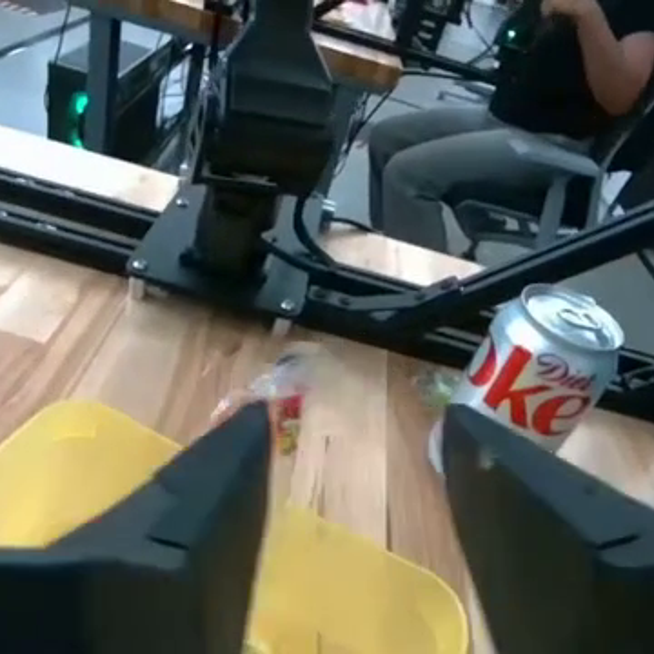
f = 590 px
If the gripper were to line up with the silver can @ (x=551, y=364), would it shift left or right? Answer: right
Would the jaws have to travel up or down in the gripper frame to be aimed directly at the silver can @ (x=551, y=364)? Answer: down
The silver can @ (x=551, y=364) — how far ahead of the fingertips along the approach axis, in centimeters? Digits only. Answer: 16.6
